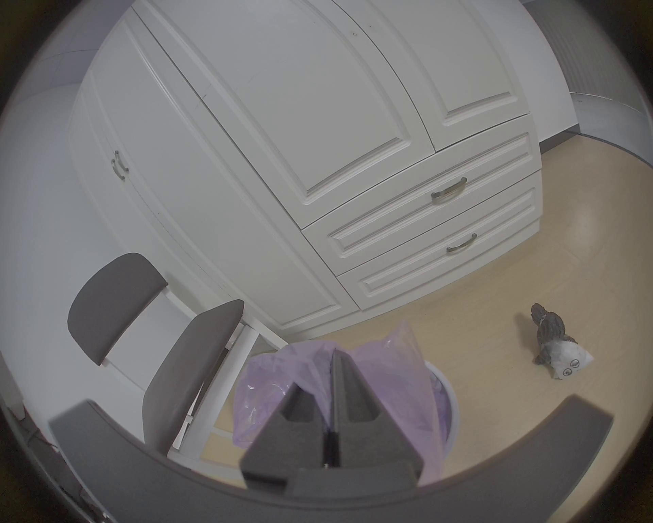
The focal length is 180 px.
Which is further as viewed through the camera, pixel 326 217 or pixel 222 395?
pixel 326 217

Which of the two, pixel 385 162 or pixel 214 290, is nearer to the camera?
pixel 385 162

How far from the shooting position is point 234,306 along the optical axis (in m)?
0.358

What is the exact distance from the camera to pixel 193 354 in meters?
0.284

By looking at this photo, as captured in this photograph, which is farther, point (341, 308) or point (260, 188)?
point (341, 308)

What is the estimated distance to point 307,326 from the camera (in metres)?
0.697

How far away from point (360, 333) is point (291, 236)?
1.470 ft

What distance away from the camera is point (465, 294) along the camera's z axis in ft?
1.618

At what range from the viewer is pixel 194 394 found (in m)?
0.208

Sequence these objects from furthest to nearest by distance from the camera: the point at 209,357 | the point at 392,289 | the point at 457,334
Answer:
1. the point at 392,289
2. the point at 457,334
3. the point at 209,357

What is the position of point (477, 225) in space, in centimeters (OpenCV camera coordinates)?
(45.7, -11.0, 42.4)

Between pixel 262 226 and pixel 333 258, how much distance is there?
0.720 feet

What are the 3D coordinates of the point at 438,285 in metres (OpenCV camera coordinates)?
(0.405, 0.085, 0.563)

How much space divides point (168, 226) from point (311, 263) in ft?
1.683

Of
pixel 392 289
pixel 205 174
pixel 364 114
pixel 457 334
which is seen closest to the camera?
pixel 364 114

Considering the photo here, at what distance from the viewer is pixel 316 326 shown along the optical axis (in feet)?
2.304

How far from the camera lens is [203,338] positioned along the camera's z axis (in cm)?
31.7

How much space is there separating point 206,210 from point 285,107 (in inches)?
13.56

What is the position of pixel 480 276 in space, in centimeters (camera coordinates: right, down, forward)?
(54.3, 5.0, 49.8)

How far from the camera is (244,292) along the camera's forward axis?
1.998 feet

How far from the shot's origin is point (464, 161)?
332mm

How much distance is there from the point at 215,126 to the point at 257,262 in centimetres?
39.7

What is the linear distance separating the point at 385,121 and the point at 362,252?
33.4cm
